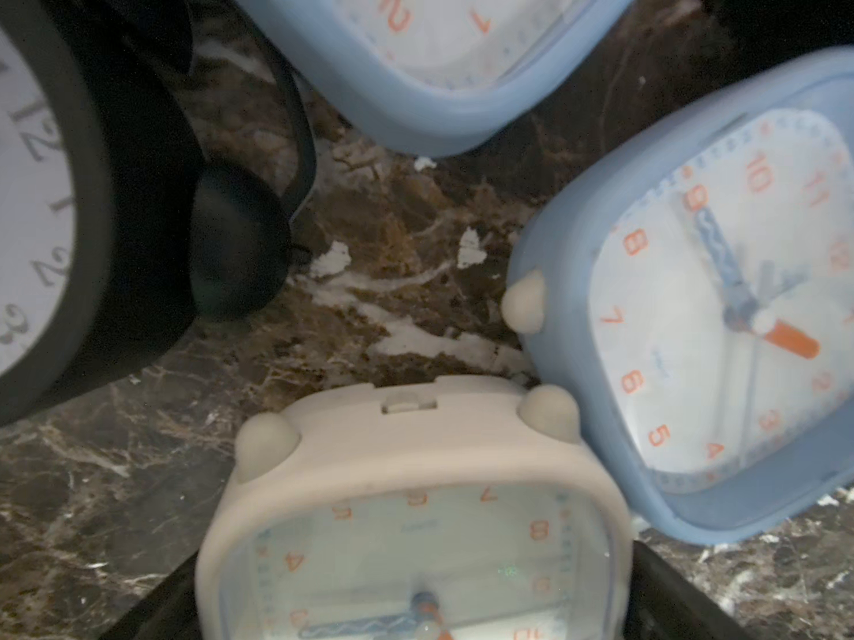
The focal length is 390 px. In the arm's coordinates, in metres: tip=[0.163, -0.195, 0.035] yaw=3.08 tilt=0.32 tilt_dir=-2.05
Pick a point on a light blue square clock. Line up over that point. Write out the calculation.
Light blue square clock: pixel (768, 300)
Where the gripper would land: (407, 498)
Offset right in the picture ≈ 0.083 m
Offset up in the picture ≈ 0.060 m
Picture right, in the arm's axes = (cos(yaw), sin(yaw)) = (cos(3.08), sin(3.08)) = (-0.998, 0.062)
Picture up, in the arm's axes = (-sin(yaw), cos(yaw)) = (-0.062, -0.998)
Move = offset right × picture right + offset up × picture up = 0.083 × (-0.998, 0.062) + 0.060 × (-0.062, -0.998) = (-0.087, -0.055) m
Goal = tip + move = (0.163, -0.195) + (-0.087, -0.055) = (0.076, -0.250) m
Length of the move = √((-0.087)² + (-0.055)²) = 0.103 m
Lined up to begin with (within 0.02 m)? 0.103 ≥ 0.02, so no
